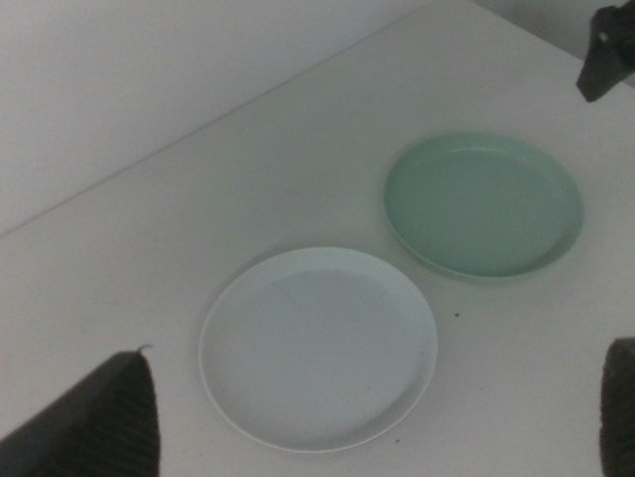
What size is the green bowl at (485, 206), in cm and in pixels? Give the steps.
Physical size ≈ 18.7 cm
Opposite edges: (385, 205), (582, 205)
Size in the image = 582 − 385 = 197 px
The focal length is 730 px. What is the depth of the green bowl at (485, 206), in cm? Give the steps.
Distance from the camera = focal length × physical size / size in the image = 730 × 18.7 / 197 = 69.3 cm
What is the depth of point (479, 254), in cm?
67.1
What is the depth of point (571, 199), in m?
0.704
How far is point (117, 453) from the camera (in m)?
0.102
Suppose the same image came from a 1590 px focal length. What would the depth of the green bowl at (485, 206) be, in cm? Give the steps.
Distance from the camera = focal length × physical size / size in the image = 1590 × 18.7 / 197 = 150.9 cm
